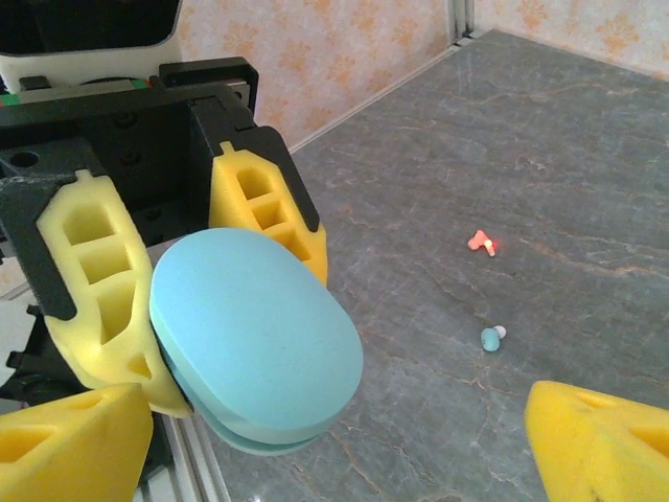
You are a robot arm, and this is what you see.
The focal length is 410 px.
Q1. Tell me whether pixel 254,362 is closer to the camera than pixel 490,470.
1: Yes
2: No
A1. 1

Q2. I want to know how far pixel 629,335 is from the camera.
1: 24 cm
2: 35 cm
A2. 2

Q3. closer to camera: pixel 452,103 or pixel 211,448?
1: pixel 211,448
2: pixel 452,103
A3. 1

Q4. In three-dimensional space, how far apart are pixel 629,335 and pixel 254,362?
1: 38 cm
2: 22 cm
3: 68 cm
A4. 1

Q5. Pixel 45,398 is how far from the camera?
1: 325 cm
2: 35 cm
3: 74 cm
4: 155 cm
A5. 2

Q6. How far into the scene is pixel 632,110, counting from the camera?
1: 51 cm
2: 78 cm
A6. 1

